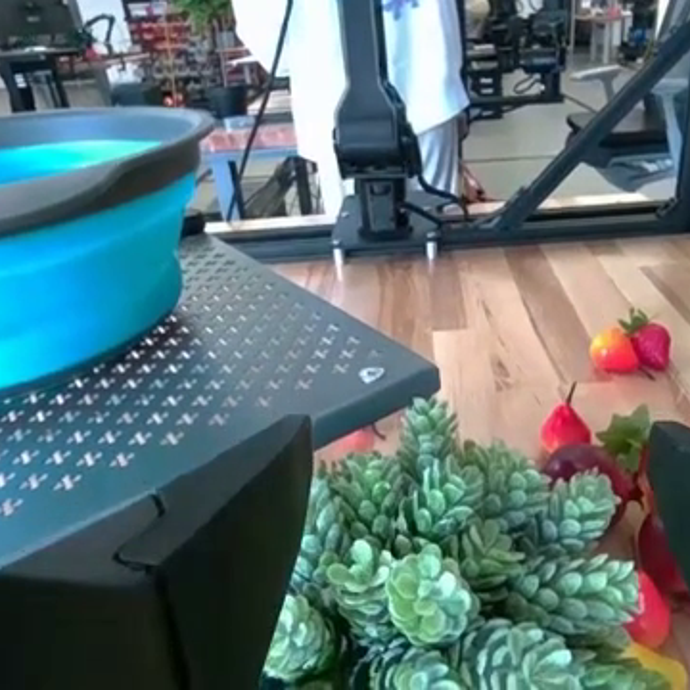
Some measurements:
If the camera swivels sideways, in which direction, right or left, is the plant at <455, 595> lost before it is ever centred?
=> left
If the photo were rotated 360 degrees, which side would the plant at <455, 595> end up on, left or right?
=> right
